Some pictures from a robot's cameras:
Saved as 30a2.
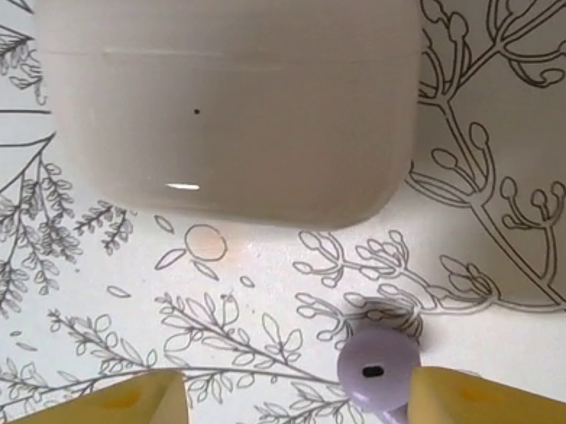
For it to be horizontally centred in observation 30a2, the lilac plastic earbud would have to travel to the left.
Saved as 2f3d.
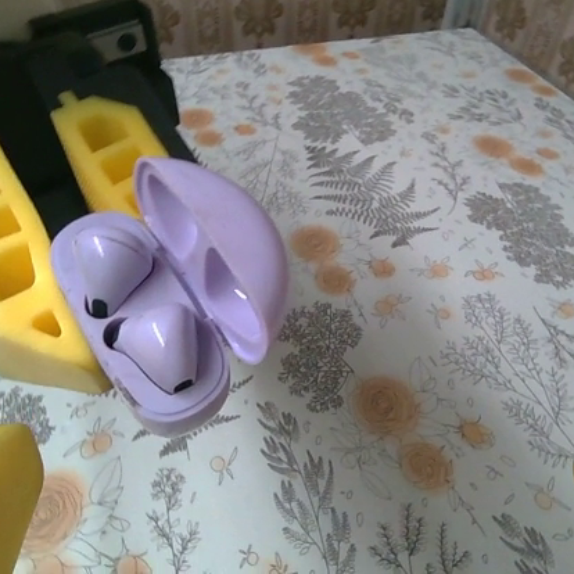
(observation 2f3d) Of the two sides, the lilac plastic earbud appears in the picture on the left.
